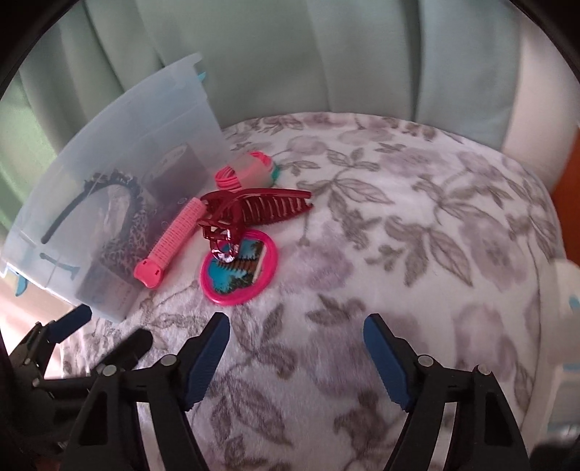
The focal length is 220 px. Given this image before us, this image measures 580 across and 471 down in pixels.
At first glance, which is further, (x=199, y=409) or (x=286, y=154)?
(x=286, y=154)

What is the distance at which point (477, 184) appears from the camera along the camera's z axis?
0.157 metres

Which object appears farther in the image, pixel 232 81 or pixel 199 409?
pixel 232 81

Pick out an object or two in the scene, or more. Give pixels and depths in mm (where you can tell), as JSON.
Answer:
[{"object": "clear plastic bin", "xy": [109, 174]}, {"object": "white charger", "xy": [566, 286]}, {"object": "pink hair roller", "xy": [170, 243], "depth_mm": 198}, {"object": "round pink mirror", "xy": [241, 275]}, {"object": "black headband", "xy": [91, 192]}, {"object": "pink coiled band", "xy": [247, 169]}]

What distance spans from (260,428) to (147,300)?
169 mm

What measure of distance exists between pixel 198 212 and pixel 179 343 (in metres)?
0.133

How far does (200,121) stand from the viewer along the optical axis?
0.200 meters

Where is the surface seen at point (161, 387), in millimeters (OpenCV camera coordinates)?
(-45, 45, 55)

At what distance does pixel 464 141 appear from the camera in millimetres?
189

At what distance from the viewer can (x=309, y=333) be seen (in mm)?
136

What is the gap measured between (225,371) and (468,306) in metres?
0.172

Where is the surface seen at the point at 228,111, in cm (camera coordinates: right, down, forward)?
(-11.8, -26.1, 32.9)

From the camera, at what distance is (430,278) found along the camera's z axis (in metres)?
0.131

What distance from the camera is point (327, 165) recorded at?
22.3 centimetres

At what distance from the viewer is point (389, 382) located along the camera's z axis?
67 millimetres

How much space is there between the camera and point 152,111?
0.142 meters

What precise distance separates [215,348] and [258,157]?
0.650ft

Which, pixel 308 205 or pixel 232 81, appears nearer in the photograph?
pixel 308 205
